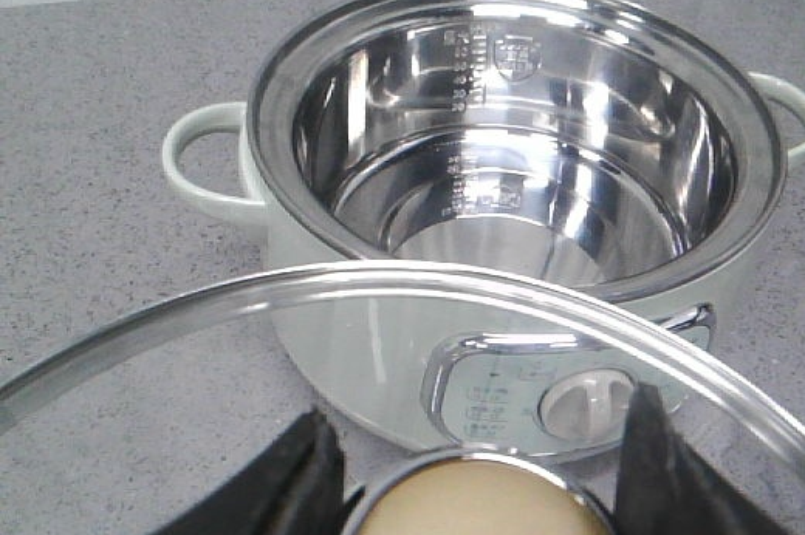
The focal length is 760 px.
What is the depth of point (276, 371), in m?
0.398
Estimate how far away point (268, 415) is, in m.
0.381
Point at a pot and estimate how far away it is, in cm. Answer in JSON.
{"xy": [524, 127], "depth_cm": 44.5}
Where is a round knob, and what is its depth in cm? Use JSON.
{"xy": [582, 407], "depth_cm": 29.4}
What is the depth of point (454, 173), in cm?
44.6
